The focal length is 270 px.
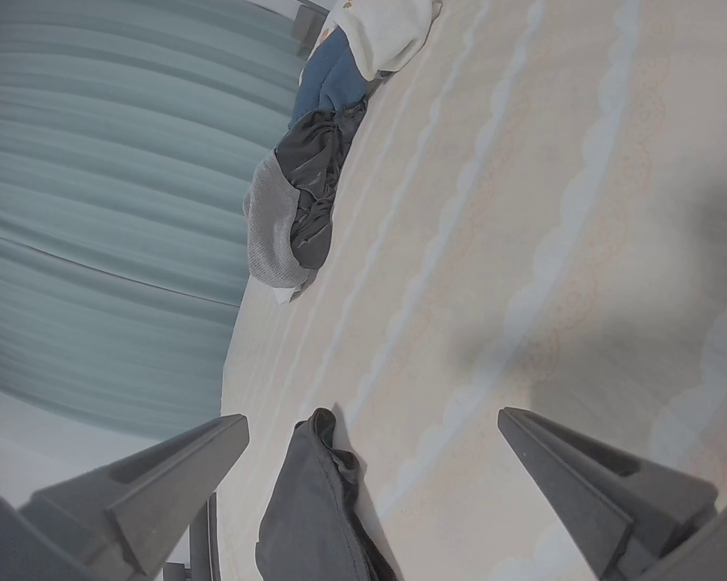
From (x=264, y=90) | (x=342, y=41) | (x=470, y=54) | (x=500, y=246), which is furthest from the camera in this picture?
(x=264, y=90)

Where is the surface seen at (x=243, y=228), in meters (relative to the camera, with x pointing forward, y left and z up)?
(1.496, 0.700, 0.359)

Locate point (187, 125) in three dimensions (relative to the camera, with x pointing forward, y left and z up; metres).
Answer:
(1.138, 0.922, 0.852)

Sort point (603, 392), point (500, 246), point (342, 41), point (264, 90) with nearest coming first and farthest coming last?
point (603, 392)
point (500, 246)
point (342, 41)
point (264, 90)

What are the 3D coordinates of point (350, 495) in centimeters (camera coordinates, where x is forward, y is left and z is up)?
(17.2, 1.0, -14.9)

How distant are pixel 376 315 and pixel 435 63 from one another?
262mm

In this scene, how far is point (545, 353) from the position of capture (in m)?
0.098

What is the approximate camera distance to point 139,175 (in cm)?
115.5

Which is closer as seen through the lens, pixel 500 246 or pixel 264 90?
pixel 500 246

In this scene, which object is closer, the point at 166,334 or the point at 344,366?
the point at 344,366

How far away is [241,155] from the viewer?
4.322 ft

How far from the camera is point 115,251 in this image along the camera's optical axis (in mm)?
1268

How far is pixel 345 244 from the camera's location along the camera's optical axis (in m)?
0.307

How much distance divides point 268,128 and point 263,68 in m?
0.331

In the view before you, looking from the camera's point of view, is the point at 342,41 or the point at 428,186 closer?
the point at 428,186

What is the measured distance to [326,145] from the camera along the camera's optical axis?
37.9 cm

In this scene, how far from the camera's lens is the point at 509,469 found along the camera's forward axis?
0.095 meters

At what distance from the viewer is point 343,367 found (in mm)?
246

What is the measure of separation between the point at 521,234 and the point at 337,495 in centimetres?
20.9

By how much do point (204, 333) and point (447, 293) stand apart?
194.3cm

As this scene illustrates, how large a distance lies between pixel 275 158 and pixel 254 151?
122.0 cm

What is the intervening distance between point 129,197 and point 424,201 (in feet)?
5.635

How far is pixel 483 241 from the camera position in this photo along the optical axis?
0.460 ft
